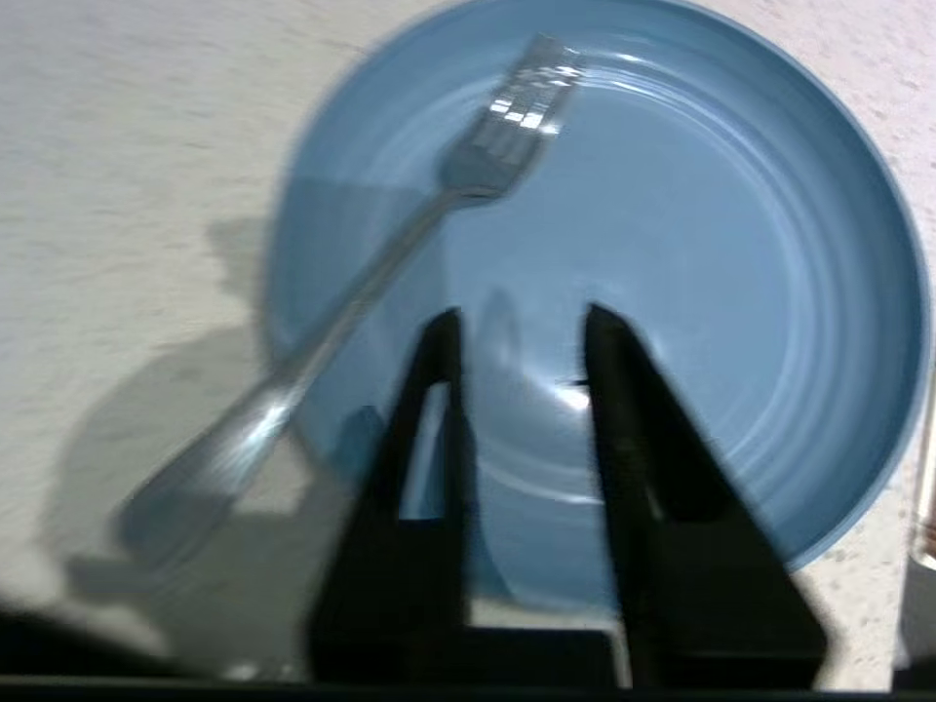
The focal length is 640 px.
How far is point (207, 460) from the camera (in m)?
0.154
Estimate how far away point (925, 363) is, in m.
0.176
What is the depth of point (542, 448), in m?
0.185
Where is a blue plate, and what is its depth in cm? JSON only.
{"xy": [706, 213], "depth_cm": 20.7}
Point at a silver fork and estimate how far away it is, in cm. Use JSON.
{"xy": [481, 164], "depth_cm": 20.1}
